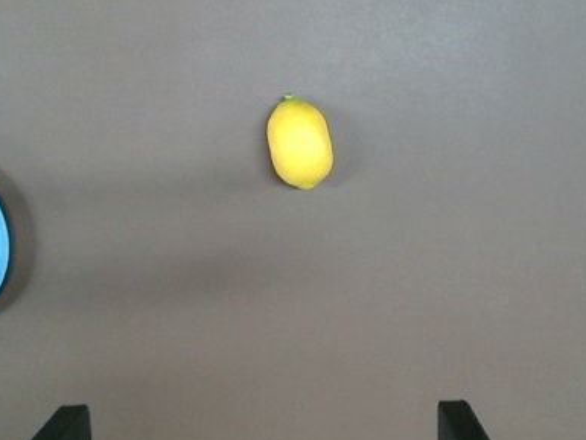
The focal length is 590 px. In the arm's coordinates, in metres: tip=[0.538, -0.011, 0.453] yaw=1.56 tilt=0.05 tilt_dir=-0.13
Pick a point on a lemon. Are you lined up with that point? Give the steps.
Lemon: pixel (299, 140)
Where the gripper would land: (292, 187)
Error right in the picture ≈ 0.008 m
Error up in the picture ≈ 0.046 m
Picture right, in the arm's axes = (cos(yaw), sin(yaw)) = (cos(1.56), sin(1.56)) = (0.011, 1.000)
Picture up, in the arm's axes = (-sin(yaw), cos(yaw)) = (-1.000, 0.011)
Move = error right * picture right + error up * picture up = 0.008 * (0.011, 1.000) + 0.046 * (-1.000, 0.011) = (-0.046, 0.009) m
Target = tip + move = (0.538, -0.011) + (-0.046, 0.009) = (0.492, -0.002) m
Length of the move = sqrt((-0.046)^2 + 0.009^2) = 0.047 m
Lined up (within 0.02 m)? 0.047 >= 0.02, so no
